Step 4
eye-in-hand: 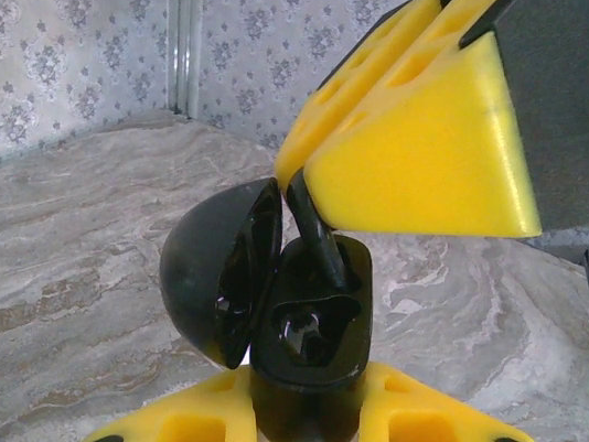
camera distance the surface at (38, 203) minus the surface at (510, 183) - 42.0 centimetres.
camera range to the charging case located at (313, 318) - 7.8 centimetres.
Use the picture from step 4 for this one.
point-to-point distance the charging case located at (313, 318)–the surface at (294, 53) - 64.7 centimetres.
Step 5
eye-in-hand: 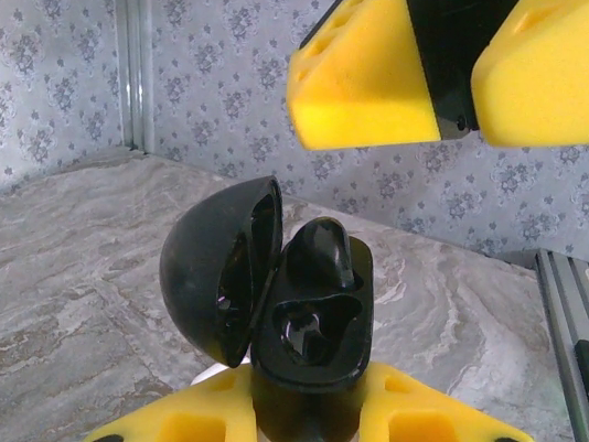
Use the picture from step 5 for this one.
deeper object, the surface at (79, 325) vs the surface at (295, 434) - The surface at (79, 325).
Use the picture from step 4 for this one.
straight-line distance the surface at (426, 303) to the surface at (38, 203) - 43.9 centimetres.
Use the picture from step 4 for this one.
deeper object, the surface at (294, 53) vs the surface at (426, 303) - The surface at (294, 53).
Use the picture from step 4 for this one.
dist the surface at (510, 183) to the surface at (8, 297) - 41.8 centimetres.
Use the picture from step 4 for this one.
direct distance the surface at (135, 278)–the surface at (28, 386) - 13.0 centimetres.
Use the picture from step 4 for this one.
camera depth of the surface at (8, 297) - 36.5 centimetres.
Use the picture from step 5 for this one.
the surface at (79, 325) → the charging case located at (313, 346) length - 39.3 centimetres.
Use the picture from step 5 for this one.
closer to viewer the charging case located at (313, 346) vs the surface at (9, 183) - The charging case located at (313, 346).
